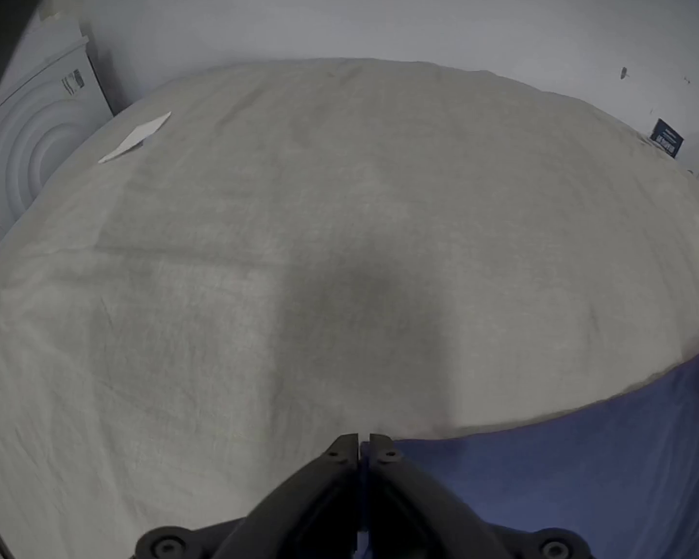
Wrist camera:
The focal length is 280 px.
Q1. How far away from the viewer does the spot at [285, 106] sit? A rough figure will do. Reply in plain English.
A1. The camera sees the spot at [285, 106] at a depth of 32 centimetres.

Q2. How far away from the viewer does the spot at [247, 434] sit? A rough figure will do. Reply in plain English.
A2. The camera sees the spot at [247, 434] at a depth of 12 centimetres.

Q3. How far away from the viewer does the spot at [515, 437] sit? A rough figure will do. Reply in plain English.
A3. The camera sees the spot at [515, 437] at a depth of 11 centimetres.

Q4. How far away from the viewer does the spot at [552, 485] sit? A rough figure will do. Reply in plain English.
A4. The camera sees the spot at [552, 485] at a depth of 9 centimetres.

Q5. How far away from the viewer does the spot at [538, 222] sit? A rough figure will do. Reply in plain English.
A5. The camera sees the spot at [538, 222] at a depth of 19 centimetres.

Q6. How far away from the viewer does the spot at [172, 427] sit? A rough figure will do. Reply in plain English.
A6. The camera sees the spot at [172, 427] at a depth of 12 centimetres.

